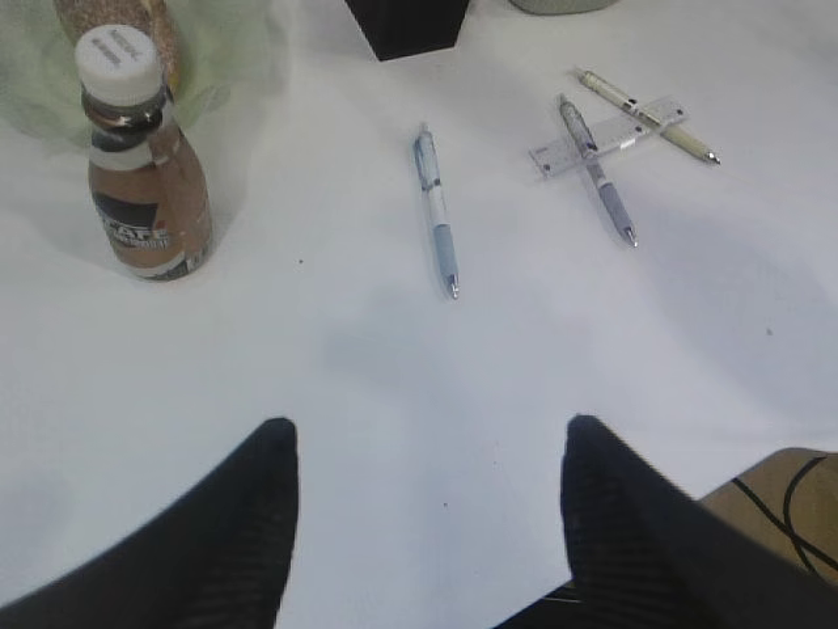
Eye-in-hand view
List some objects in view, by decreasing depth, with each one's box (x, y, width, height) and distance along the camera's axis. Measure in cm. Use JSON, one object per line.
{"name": "pen", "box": [574, 68, 146, 97], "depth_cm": 55.2}
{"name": "clear plastic ruler", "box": [530, 97, 157, 80], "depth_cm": 54.2}
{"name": "pen", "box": [559, 94, 79, 154], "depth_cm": 52.7}
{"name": "pen", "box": [414, 124, 46, 175], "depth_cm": 47.4}
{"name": "green plastic bag", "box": [0, 0, 280, 148], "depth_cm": 46.2}
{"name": "brown glass bottle", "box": [77, 26, 135, 254], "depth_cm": 31.5}

